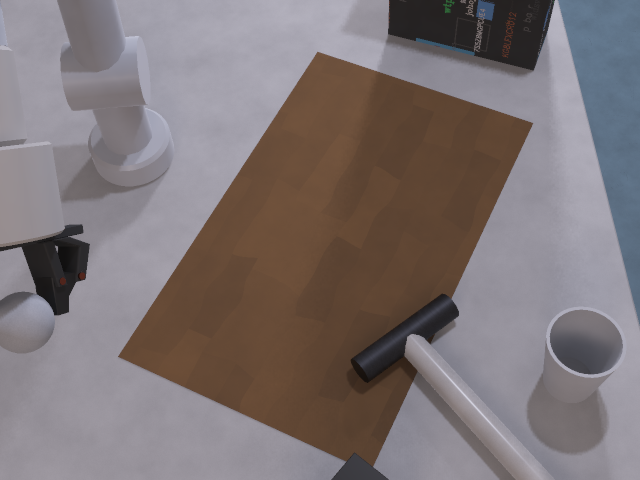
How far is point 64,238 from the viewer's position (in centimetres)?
57.0

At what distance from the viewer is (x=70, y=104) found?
0.88 meters

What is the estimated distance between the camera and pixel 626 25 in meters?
2.10

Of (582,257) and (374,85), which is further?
(374,85)

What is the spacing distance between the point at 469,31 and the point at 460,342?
1.226 feet

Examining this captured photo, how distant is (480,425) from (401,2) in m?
0.49

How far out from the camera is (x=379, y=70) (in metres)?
1.06

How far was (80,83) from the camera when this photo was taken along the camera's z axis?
0.87 meters

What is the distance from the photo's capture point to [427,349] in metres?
0.84

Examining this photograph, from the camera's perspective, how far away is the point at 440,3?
1020 mm

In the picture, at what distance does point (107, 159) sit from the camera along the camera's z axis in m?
0.96

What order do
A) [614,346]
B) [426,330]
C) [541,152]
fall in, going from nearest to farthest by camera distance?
1. [614,346]
2. [426,330]
3. [541,152]

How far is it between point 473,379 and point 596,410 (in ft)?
0.37

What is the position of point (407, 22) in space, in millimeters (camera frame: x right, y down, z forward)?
(101, -252, 1062)

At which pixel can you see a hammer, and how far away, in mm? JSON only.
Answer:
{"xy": [447, 383], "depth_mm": 822}

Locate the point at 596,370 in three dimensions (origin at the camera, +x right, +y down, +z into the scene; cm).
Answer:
(25.1, 11.8, 83.2)

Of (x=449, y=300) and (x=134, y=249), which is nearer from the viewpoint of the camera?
(x=449, y=300)

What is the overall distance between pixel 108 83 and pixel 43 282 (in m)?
0.35
